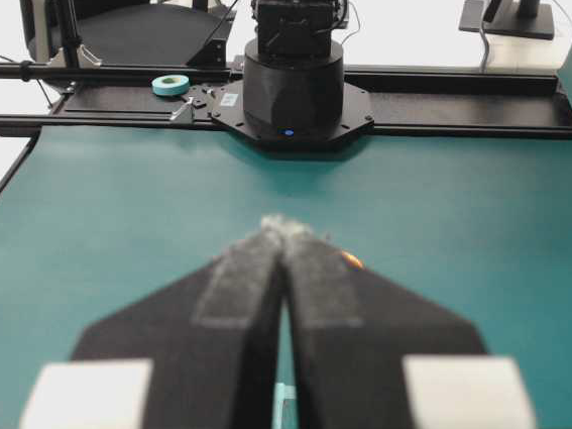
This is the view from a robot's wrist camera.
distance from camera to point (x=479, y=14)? approx. 104.6 centimeters
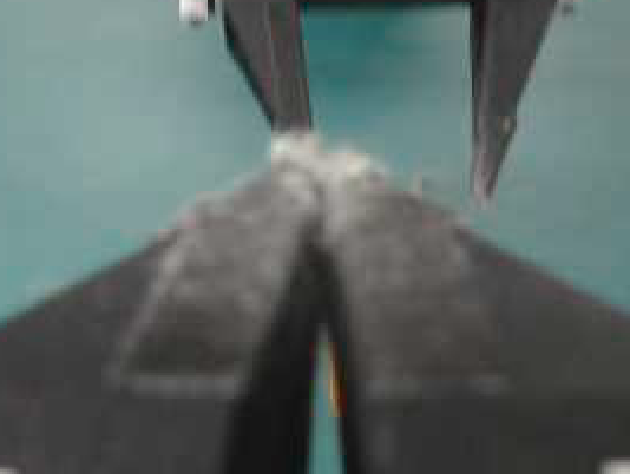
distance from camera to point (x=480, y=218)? approx. 53.6 centimeters
